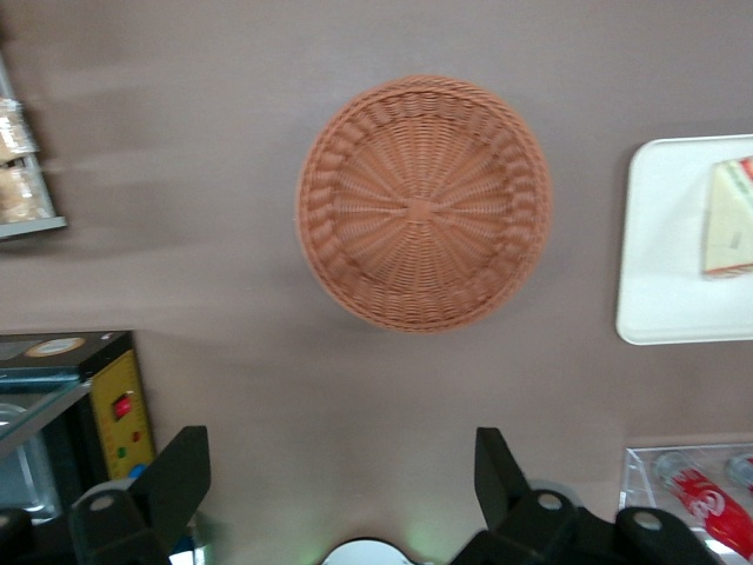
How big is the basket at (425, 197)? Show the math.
Physical size ≈ 29.0 cm
Edges: (423, 77), (423, 331)
Apparent size = 331 - 77 = 254 px
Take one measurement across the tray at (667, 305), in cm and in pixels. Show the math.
Physical size ≈ 26.7 cm
Edges: (684, 138), (684, 341)
Apparent size = 341 - 138 = 203 px
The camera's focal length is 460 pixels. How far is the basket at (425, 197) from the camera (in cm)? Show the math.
Distance from the camera = focal length * physical size / apparent size = 460 * 29.0 / 254 = 52.5 cm
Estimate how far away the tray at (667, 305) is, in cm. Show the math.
Distance from the camera = focal length * physical size / apparent size = 460 * 26.7 / 203 = 60.5 cm
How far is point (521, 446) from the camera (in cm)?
66.9
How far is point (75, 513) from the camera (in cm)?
10.1
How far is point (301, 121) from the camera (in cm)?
55.5
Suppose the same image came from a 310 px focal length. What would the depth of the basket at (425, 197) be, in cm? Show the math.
Distance from the camera = focal length * physical size / apparent size = 310 * 29.0 / 254 = 35.4 cm
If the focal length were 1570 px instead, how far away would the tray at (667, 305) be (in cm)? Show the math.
Distance from the camera = focal length * physical size / apparent size = 1570 * 26.7 / 203 = 206.5 cm
